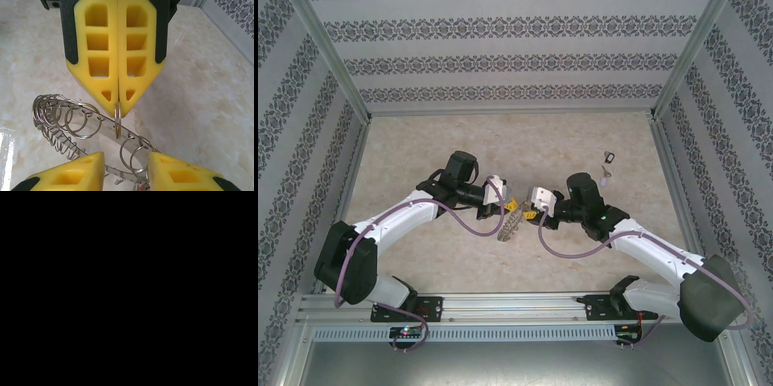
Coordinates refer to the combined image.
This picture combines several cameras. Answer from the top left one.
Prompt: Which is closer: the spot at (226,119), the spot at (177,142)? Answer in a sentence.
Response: In this photo, of the spot at (226,119) and the spot at (177,142), the one closer to the camera is the spot at (177,142).

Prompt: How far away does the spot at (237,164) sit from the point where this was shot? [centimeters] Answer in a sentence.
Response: The spot at (237,164) lies at roughly 29 cm from the camera.

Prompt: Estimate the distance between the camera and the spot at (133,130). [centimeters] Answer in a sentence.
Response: The range from the camera to the spot at (133,130) is 29 cm.

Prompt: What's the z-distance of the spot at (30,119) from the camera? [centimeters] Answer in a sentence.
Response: Looking through the camera, the spot at (30,119) is about 26 cm away.

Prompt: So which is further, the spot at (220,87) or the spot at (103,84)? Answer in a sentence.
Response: Looking at the spot at (220,87) and the spot at (103,84), the one further back is the spot at (220,87).

